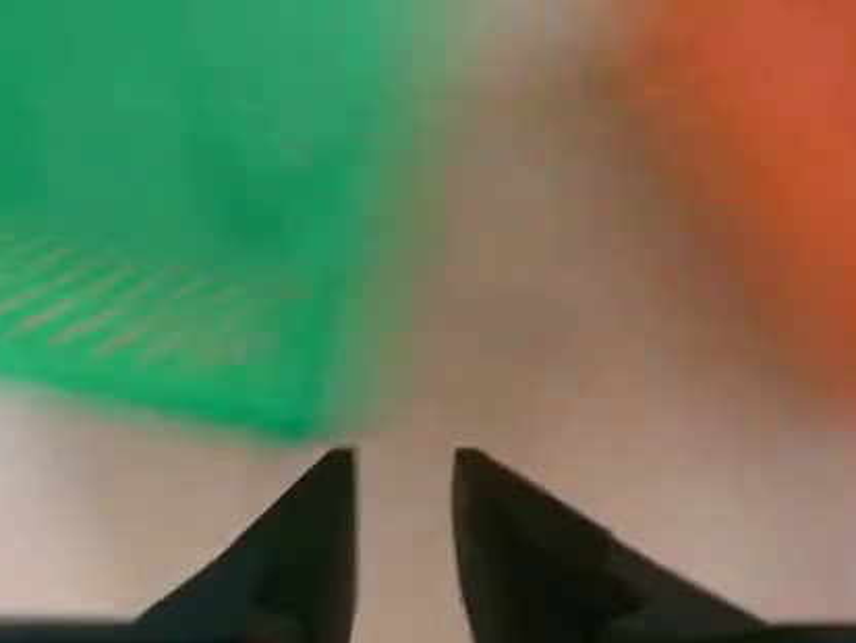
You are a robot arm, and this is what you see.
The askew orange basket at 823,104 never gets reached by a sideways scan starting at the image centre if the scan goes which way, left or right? left
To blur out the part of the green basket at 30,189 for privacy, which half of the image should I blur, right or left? left
